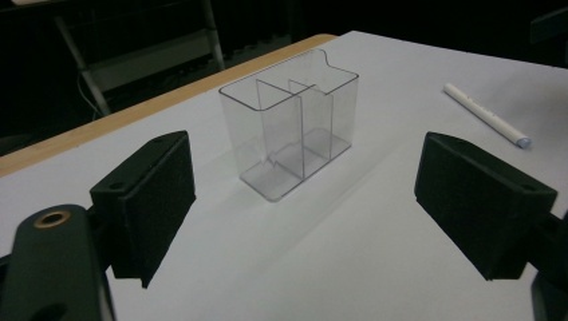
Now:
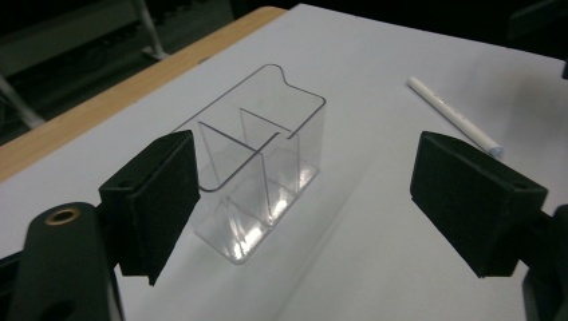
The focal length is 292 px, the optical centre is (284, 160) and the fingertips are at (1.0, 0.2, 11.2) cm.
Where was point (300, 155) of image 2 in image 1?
[334, 131]
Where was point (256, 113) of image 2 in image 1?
[301, 82]
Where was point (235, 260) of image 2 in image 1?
[270, 198]
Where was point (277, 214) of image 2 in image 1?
[310, 172]
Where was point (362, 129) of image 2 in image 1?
[394, 120]
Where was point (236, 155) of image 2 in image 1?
[277, 97]
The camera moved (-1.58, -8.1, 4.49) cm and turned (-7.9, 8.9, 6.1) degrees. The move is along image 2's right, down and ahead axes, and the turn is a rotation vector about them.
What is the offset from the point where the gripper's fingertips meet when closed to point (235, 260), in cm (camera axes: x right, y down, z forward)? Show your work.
In image 1: (270, 198)
Lens distortion: small
Without the rotation = (270, 198) rotated by (7.9, -8.9, -6.1) degrees = (226, 162)
Disparity in y = 162 - 260 = -98 px
Pixels from centre = 162 - 160 = 2 px
Depth = (focal length * move down - pixels from centre * move ahead) / disparity = (292 * (-8.1) - 2 * 4.49) / (-98) = (-2365.2 - 8.98) / (-98) = -2374.18 / (-98) = 24.2 cm
Right of the camera = (x - centre x) * depth / focal length = (235 - 284) * 24.2 / 292 = -4.1 cm
Down from the camera = (y - centre y) * depth / focal length = (260 - 160) * 24.2 / 292 = 8.3 cm
From the fingertips = (right, down, depth) - fingertips = (-4.1, 8.3, 24.2) - (1.0, 0.2, 11.2) = (-5.1, 8.1, 13.0) cm
Between the fingers? no
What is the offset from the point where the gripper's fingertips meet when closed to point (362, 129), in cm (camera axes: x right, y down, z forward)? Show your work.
In image 1: (394, 120)
Lens distortion: small
Without the rotation = (394, 120) rotated by (7.9, -8.9, -6.1) degrees = (340, 72)
Disparity in y = 72 - 129 = -57 px
Pixels from centre = 72 - 160 = -88 px
Depth = (focal length * move down - pixels from centre * move ahead) / disparity = (292 * (-8.1) - (-88) * 4.49) / (-57) = (-2365.2 - (-395.12)) / (-57) = -1970.08 / (-57) = 34.6 cm
Right of the camera = (x - centre x) * depth / focal length = (362 - 284) * 34.6 / 292 = 9.2 cm
Down from the camera = (y - centre y) * depth / focal length = (129 - 160) * 34.6 / 292 = -3.7 cm
From the fingertips = (right, down, depth) - fingertips = (9.2, -3.7, 34.6) - (1.0, 0.2, 11.2) = (8.2, -3.9, 23.4) cm
Between the fingers? no
